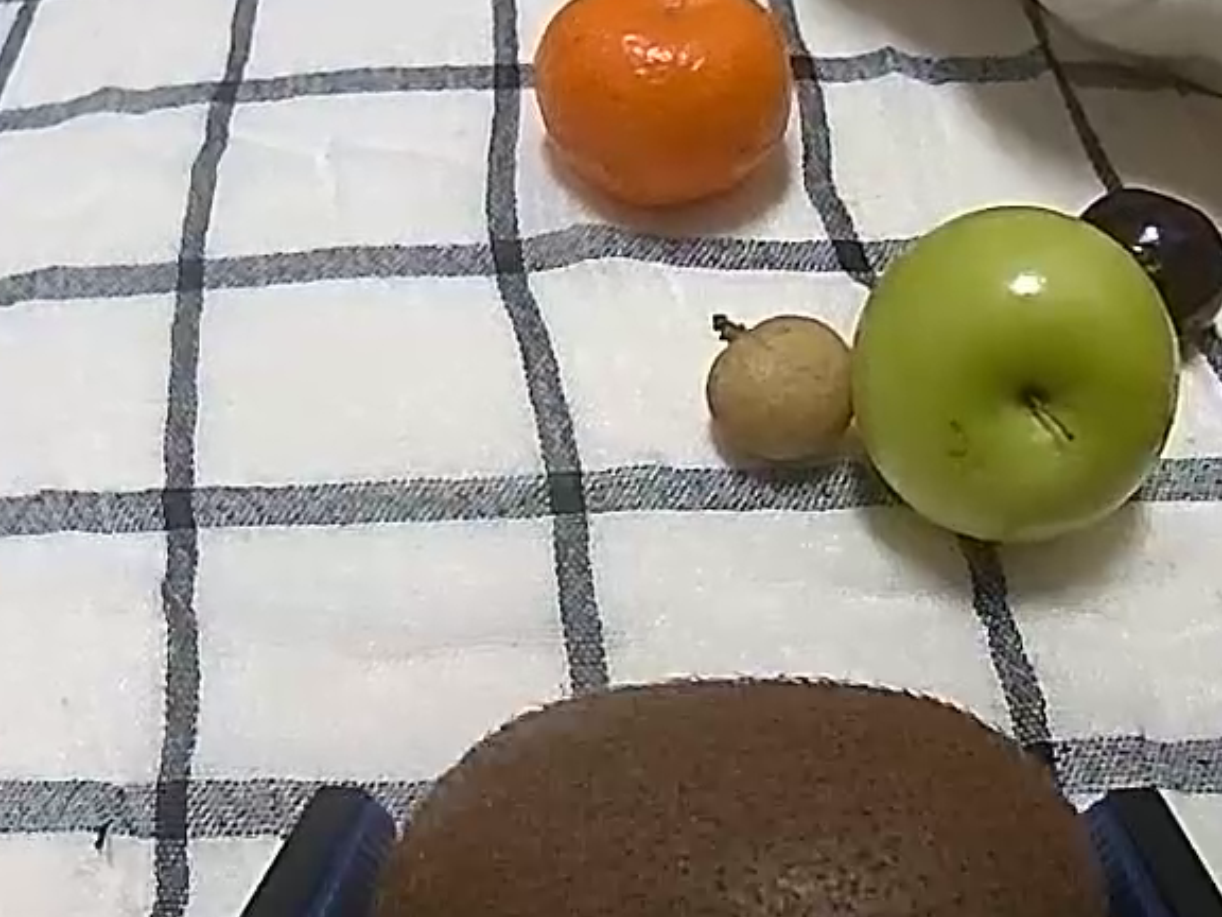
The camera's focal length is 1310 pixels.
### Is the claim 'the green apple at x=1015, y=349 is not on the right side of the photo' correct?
No

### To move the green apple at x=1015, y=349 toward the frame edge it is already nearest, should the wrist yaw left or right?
Left

